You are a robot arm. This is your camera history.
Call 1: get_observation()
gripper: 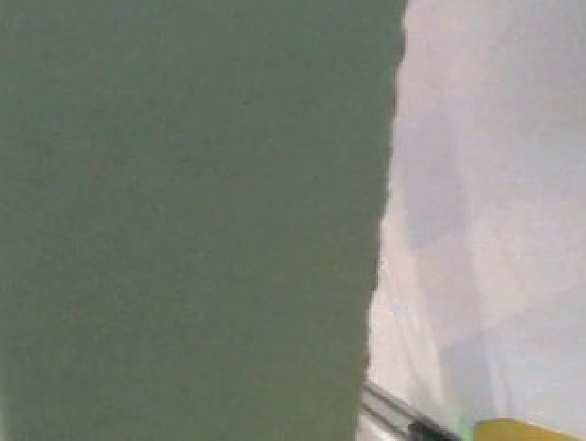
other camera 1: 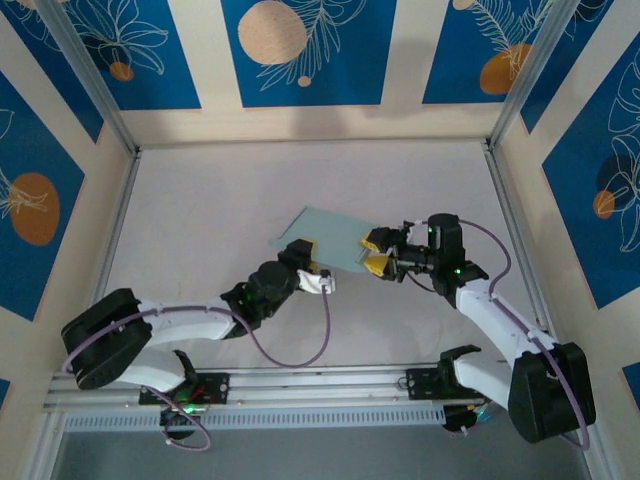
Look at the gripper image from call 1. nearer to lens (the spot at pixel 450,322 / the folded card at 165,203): The folded card at 165,203
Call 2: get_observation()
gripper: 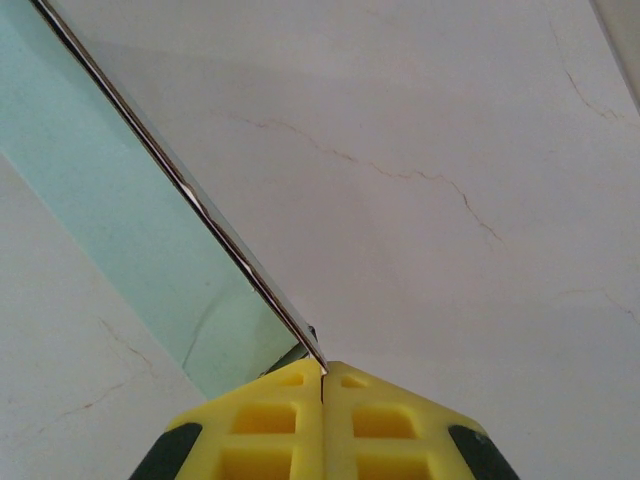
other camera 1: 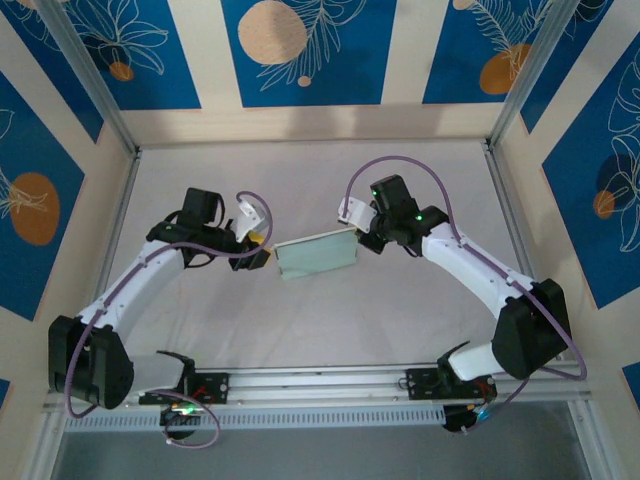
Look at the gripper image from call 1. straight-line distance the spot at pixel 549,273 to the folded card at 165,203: 31.9cm
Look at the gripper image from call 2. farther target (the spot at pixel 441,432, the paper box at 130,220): The paper box at 130,220
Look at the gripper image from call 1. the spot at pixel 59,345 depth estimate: 6.0cm
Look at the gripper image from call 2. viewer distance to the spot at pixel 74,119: 9.2cm
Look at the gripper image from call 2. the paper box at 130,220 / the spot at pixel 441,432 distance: 8.0cm
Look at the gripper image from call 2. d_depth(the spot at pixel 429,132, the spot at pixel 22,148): 20.3cm
